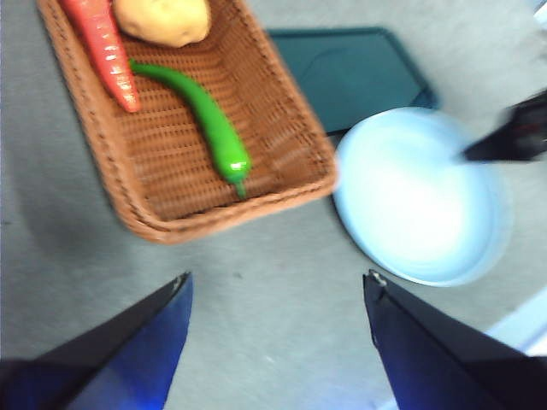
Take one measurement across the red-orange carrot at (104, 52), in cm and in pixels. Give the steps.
Actual size: about 3.1 cm
Edges: (91, 59), (123, 43)
Apparent size = sqrt((123 - 91)^2 + (59 - 43)^2) = 36 px
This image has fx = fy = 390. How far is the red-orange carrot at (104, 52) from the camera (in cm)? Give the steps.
Distance from the camera = focal length * actual size / apparent size = 390 * 3.1 / 36 = 33.6 cm
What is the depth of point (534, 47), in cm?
77.8
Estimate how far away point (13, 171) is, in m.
0.308
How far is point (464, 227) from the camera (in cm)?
46.4
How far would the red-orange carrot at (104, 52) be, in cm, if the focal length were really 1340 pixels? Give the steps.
Distance from the camera = focal length * actual size / apparent size = 1340 * 3.1 / 36 = 115.4 cm
